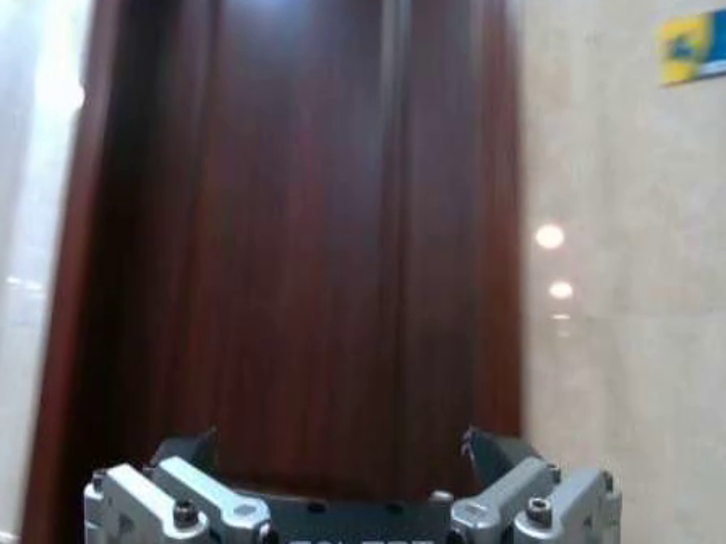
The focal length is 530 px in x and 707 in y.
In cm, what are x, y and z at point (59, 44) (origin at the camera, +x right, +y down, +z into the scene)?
(-62.9, -35.4, 104.4)

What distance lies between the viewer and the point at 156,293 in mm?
936

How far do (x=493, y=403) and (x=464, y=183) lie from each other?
0.242m

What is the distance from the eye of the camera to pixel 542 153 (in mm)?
677

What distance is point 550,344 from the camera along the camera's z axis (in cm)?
63.6

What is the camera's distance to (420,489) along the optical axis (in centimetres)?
72.4

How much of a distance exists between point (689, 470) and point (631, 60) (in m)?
0.357

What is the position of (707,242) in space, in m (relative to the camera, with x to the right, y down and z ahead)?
(0.375, -0.025, 0.613)

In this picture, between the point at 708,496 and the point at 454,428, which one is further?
the point at 454,428

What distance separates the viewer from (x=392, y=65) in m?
0.866

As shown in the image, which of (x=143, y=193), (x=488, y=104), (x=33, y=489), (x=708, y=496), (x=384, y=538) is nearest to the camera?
(x=384, y=538)

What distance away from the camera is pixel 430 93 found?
0.834 meters

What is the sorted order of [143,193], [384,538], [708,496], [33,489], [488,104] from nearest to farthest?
[384,538] → [708,496] → [488,104] → [33,489] → [143,193]

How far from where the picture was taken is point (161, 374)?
2.969ft

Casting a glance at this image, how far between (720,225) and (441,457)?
379mm

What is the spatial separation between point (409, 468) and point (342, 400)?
124mm

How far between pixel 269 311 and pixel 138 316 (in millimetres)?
270

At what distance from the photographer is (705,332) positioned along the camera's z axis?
0.598 meters

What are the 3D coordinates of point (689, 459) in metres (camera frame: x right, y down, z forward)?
(0.338, 0.146, 0.581)

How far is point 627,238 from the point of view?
24.95 inches

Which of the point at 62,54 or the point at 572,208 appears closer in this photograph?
the point at 572,208

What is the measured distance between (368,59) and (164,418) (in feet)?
1.880

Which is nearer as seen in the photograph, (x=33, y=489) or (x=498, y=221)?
(x=498, y=221)
